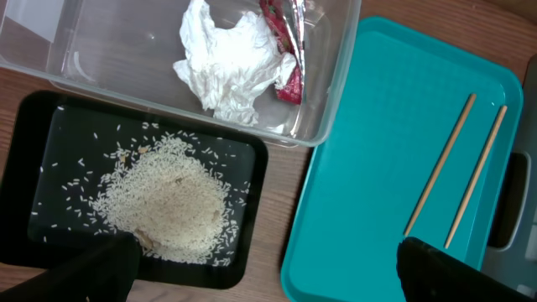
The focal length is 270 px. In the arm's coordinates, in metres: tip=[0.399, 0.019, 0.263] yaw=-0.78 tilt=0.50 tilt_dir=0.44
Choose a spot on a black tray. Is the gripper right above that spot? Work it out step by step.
Black tray: at (53, 139)
Spot straight below the gripper: (230, 178)
Gap right in the image: about -0.209 m
Gap up in the image: about 0.046 m
Image right, in the arm's axes = (cos(yaw), sin(yaw)) = (cos(-0.78), sin(-0.78)) = (0.711, -0.703)
Image up, in the arm's axes = (-sin(yaw), cos(yaw)) = (0.703, 0.711)
Move = gap right * image right + gap up * image up = -0.209 * (0.711, -0.703) + 0.046 * (0.703, 0.711) = (-0.116, 0.180) m
Goal = tip + move = (0.399, 0.019) + (-0.116, 0.180) = (0.283, 0.199) m
Distance to move = sqrt((-0.116)^2 + 0.180^2) = 0.214 m
Lined up (within 0.02 m)? 0.214 >= 0.02, so no
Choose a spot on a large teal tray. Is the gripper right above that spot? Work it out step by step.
Large teal tray: at (414, 78)
Spot straight below the gripper: (230, 178)
Gap right in the image: about 0.270 m
Gap up in the image: about 0.148 m
Image right, in the arm's axes = (cos(yaw), sin(yaw)) = (cos(-0.78), sin(-0.78)) = (0.711, -0.703)
Image up, in the arm's axes = (-sin(yaw), cos(yaw)) = (0.703, 0.711)
Move = gap right * image right + gap up * image up = 0.270 * (0.711, -0.703) + 0.148 * (0.703, 0.711) = (0.296, -0.085) m
Goal = tip + move = (0.399, 0.019) + (0.296, -0.085) = (0.695, -0.066) m
Distance to move = sqrt(0.296^2 + (-0.085)^2) = 0.308 m
Lined up (within 0.02 m)? 0.308 >= 0.02, so no
